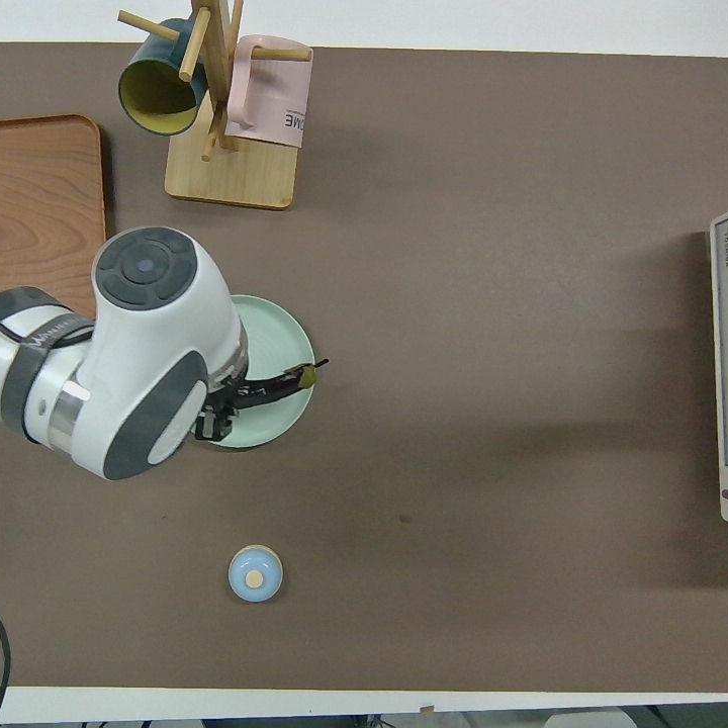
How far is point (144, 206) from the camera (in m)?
0.875
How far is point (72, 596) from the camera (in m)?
0.829
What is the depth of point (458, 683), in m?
0.818
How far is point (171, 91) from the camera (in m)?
0.753
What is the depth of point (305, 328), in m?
0.850
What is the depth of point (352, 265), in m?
0.866
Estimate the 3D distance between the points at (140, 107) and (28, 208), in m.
0.231
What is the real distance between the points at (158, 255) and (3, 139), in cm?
54.7
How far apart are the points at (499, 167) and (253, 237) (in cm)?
32.7
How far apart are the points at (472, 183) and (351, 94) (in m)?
0.193
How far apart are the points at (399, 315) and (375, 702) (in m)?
0.464
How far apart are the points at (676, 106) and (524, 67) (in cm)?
20.2
